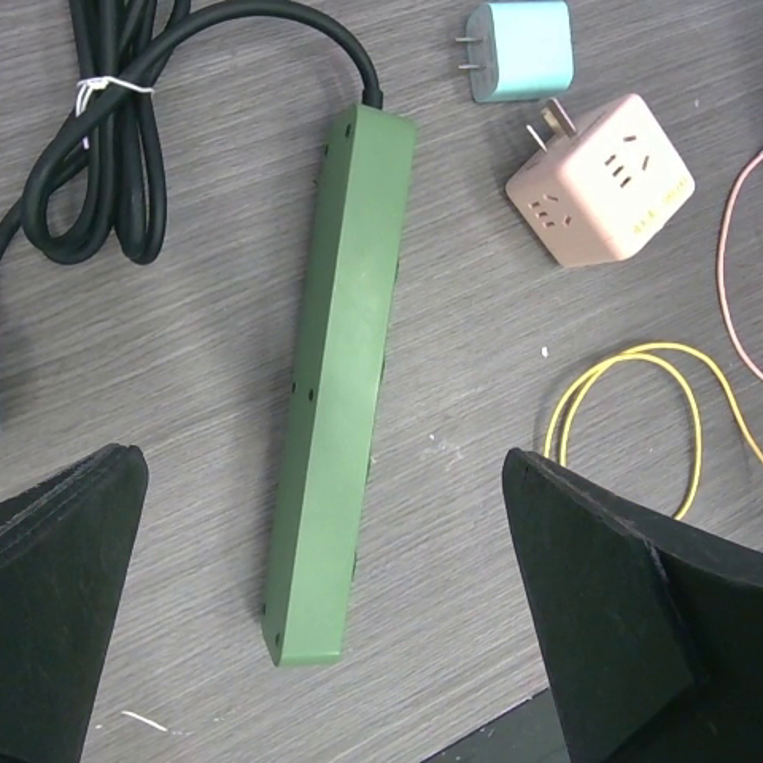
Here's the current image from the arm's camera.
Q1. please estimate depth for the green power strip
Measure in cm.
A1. 26.0

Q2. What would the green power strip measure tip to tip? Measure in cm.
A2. 24.1

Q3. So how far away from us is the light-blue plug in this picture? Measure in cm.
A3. 29.3

